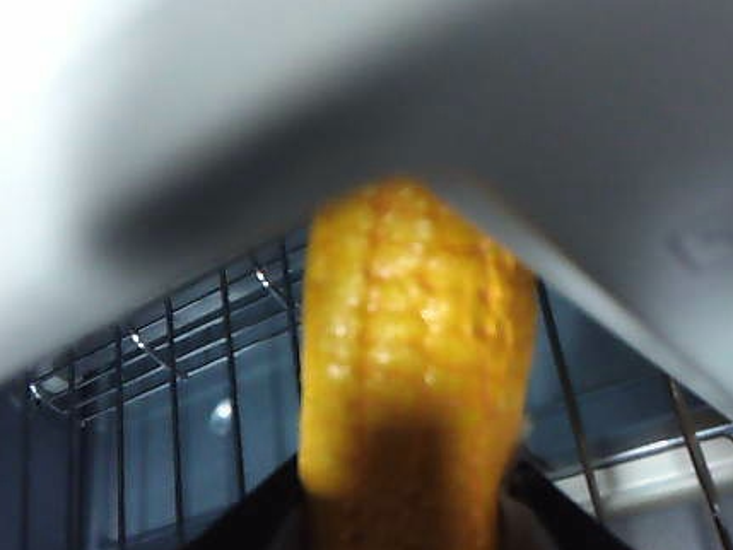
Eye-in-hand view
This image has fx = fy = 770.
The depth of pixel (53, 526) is 30.9 cm.
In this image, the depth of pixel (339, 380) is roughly 10.3 cm.
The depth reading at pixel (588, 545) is 9.3 cm.
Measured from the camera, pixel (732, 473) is 18.7 cm away.
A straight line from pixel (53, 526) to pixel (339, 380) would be 25.4 cm long.
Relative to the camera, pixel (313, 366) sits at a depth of 10.6 cm.
